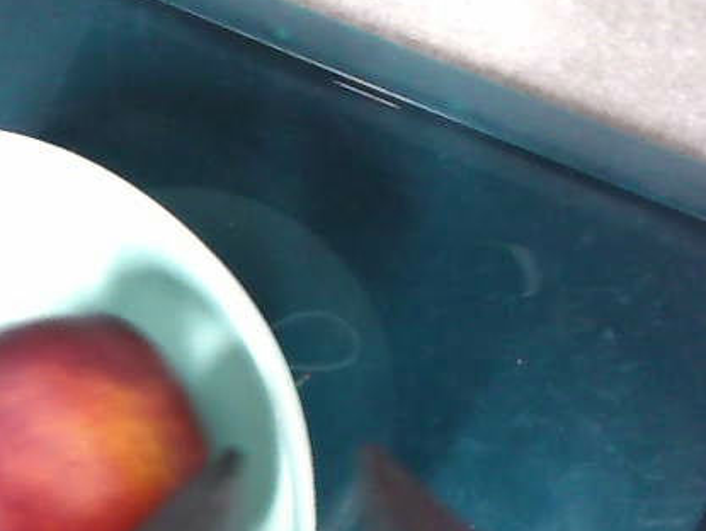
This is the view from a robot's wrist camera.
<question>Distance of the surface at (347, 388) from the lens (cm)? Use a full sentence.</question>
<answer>The camera is separated from the surface at (347, 388) by 16.2 cm.</answer>
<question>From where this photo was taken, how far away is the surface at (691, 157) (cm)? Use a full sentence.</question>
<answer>The photo places the surface at (691, 157) at a depth of 15.5 cm.</answer>
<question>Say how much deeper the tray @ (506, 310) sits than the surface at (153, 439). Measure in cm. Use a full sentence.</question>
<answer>The difference in camera distance, the tray @ (506, 310) minus the surface at (153, 439), is 4.1 cm.</answer>
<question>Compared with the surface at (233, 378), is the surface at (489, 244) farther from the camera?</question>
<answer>Yes.</answer>
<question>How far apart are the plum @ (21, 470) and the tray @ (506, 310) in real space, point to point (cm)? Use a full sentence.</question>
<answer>The Euclidean distance from the plum @ (21, 470) to the tray @ (506, 310) measures 9.6 cm.</answer>
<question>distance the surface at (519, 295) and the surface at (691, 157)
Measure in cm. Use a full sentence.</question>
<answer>The distance separating the surface at (519, 295) and the surface at (691, 157) is roughly 4.2 cm.</answer>
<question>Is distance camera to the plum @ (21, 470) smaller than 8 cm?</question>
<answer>No.</answer>
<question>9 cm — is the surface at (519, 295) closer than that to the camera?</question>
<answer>No.</answer>
